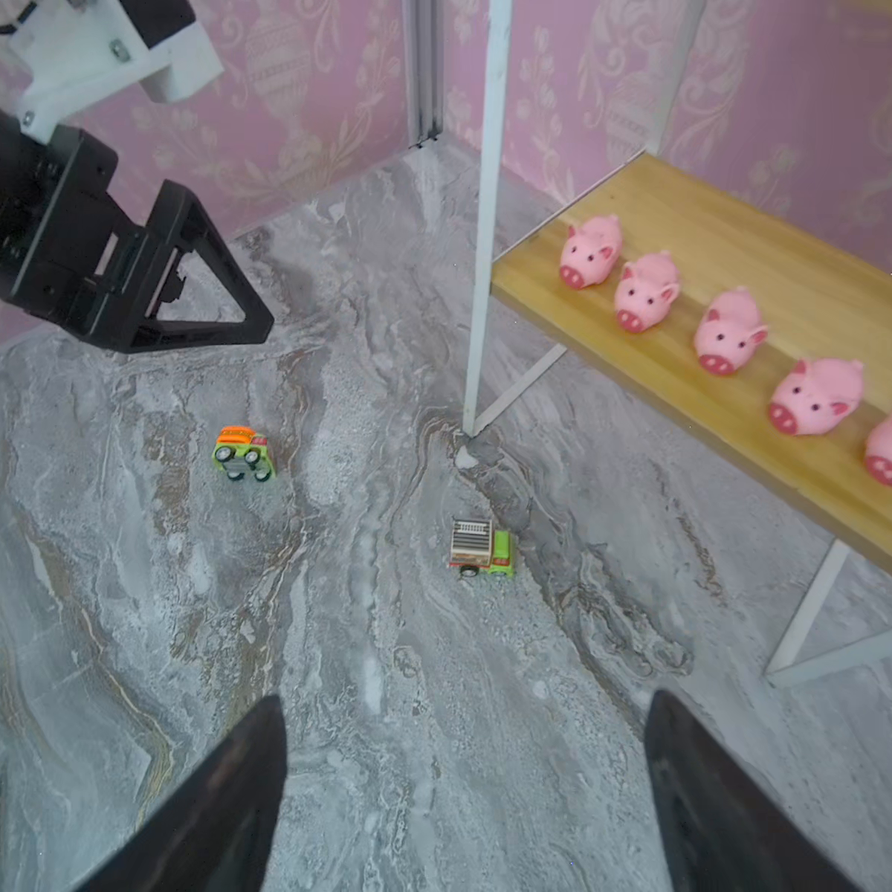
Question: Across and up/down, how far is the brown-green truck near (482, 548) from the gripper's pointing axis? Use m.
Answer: Move 0.014 metres right and 0.137 metres down.

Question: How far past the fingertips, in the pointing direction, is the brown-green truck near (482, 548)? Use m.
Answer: 0.223 metres or so.

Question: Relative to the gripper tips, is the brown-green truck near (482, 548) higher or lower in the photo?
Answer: The brown-green truck near (482, 548) is higher in the photo.

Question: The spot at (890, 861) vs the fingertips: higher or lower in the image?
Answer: The spot at (890, 861) is lower in the image.

